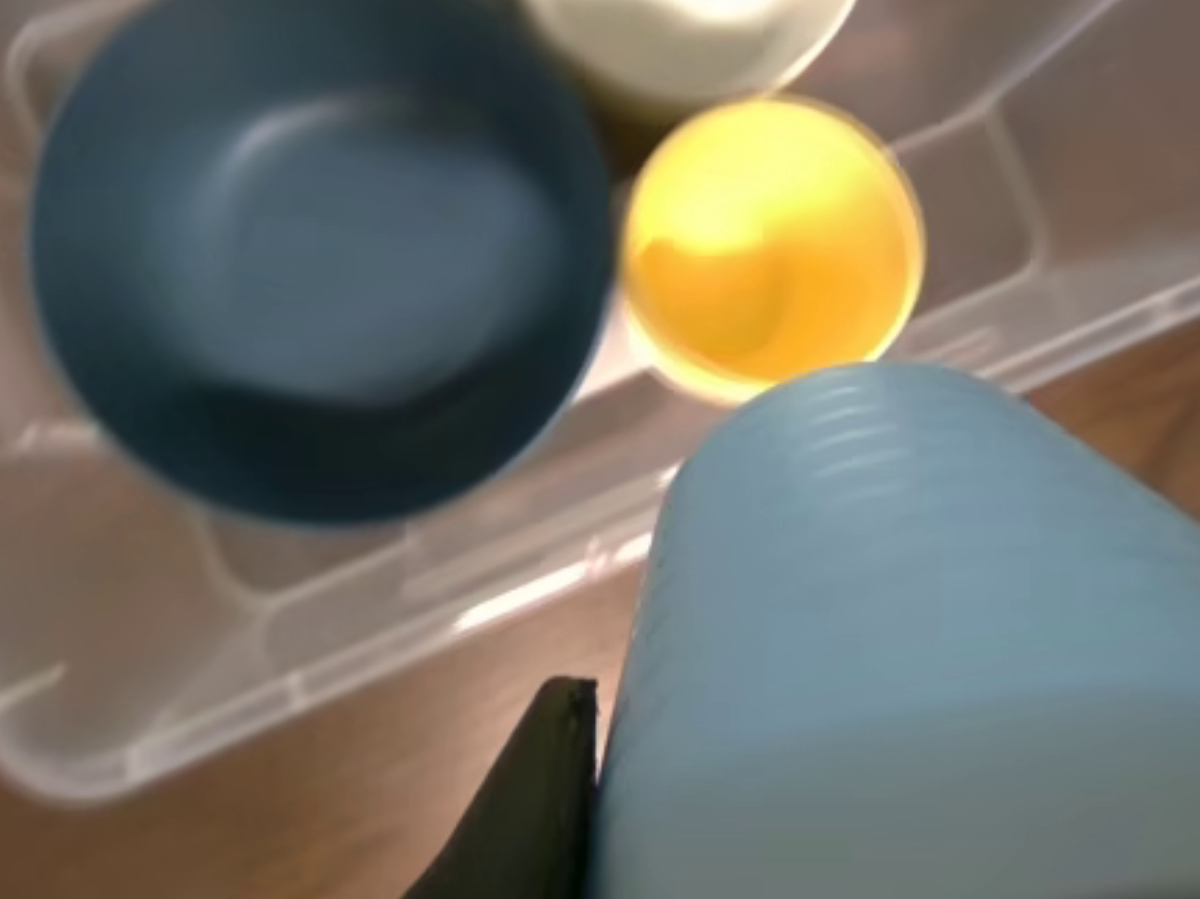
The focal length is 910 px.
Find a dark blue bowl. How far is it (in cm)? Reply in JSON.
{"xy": [321, 235], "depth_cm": 32.2}
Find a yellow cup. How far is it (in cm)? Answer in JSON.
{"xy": [772, 235], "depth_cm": 28.8}
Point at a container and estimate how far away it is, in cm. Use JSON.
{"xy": [1090, 62], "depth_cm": 29.6}
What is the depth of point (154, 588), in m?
0.34
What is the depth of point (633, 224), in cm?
24.7
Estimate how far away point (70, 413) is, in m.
0.26
